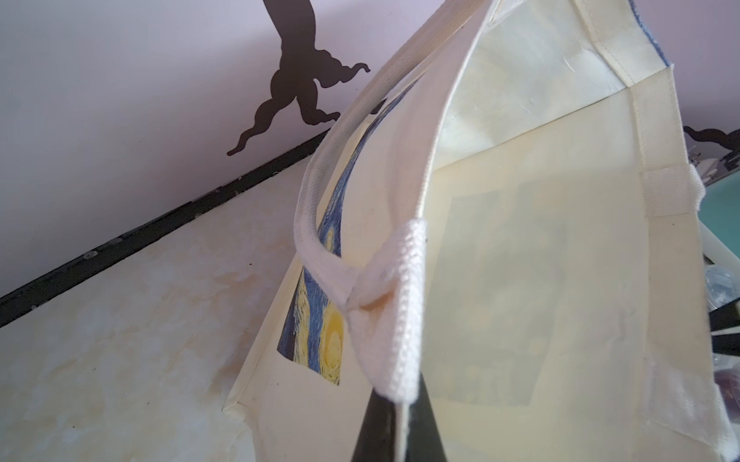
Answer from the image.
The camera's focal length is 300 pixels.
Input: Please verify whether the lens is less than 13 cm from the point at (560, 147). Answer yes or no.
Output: No
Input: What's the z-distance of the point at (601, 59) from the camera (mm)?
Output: Approximately 206 mm
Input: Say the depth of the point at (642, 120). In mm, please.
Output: Approximately 226 mm
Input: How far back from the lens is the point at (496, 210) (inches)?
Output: Approximately 11.5 in
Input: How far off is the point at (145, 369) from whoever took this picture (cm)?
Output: Approximately 33.2 cm
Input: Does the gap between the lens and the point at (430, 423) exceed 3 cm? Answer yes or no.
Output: Yes
